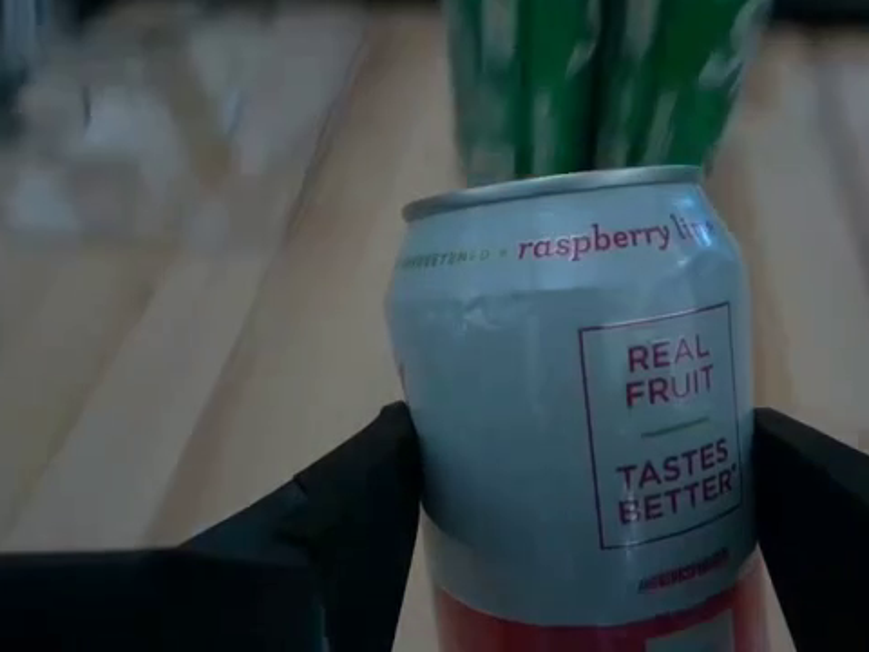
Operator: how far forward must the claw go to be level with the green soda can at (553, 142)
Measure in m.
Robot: 0.181 m forward.
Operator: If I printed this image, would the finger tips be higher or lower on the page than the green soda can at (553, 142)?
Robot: Lower.
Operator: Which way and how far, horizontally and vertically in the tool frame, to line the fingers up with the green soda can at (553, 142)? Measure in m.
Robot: 0.006 m right; 0.041 m up.
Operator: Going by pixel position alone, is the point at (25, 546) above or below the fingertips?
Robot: Below.
